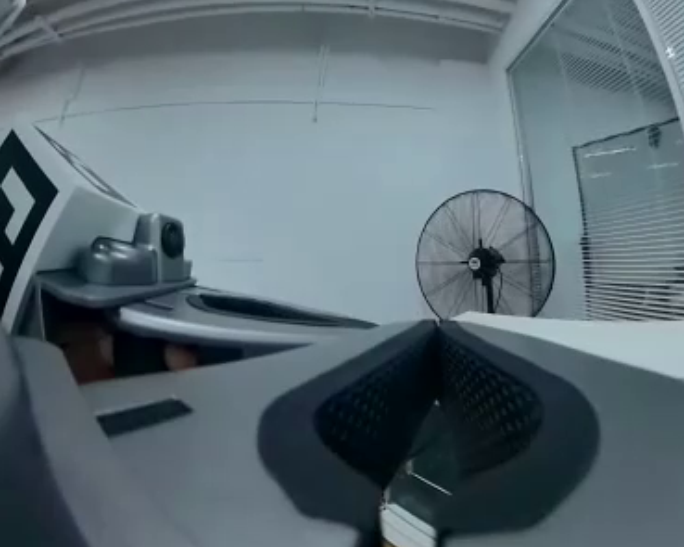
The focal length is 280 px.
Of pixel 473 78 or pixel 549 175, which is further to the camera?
pixel 473 78

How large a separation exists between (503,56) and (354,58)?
1.05 m

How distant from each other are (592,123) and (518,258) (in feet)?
2.50

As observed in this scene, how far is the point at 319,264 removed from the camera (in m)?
1.76

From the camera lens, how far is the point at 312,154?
5.572ft

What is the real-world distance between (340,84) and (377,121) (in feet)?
1.24

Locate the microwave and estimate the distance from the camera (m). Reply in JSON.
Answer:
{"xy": [629, 349], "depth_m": 0.199}

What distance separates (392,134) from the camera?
161.8 centimetres

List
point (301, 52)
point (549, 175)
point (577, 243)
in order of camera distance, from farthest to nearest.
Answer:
point (301, 52) → point (549, 175) → point (577, 243)

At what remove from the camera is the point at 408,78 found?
1.56 metres

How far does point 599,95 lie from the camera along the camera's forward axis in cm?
62.8

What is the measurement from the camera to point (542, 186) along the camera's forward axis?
1.17 meters

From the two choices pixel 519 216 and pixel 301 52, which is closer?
pixel 519 216

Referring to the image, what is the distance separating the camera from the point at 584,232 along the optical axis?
0.92 metres

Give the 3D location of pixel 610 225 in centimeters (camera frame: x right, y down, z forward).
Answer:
(102.3, -12.2, 75.3)

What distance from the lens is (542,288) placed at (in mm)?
1178

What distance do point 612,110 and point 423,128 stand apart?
116.9 centimetres

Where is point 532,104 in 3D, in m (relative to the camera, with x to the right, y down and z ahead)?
(1.015, -0.902, 1.091)
